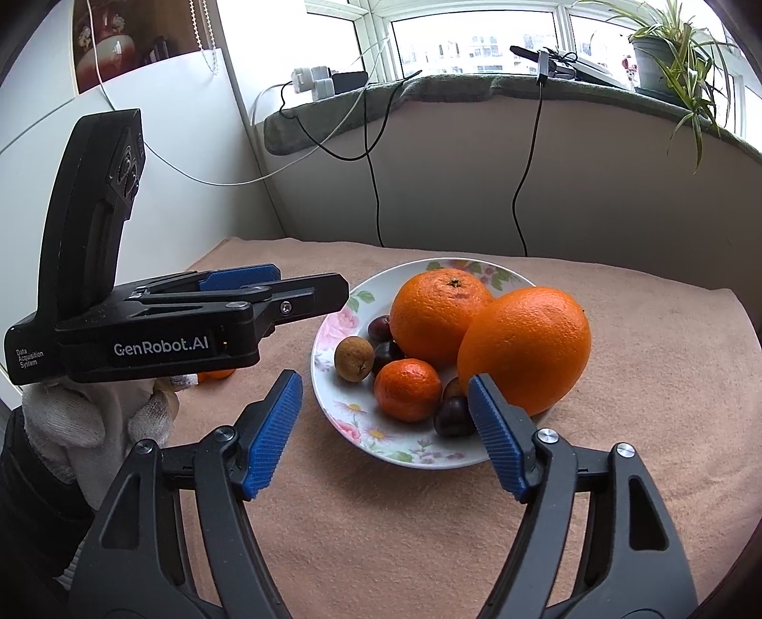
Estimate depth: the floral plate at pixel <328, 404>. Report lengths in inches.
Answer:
roughly 6.7 in
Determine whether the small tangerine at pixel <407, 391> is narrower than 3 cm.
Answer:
no
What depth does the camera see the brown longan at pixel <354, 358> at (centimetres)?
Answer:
roughly 18.4 cm
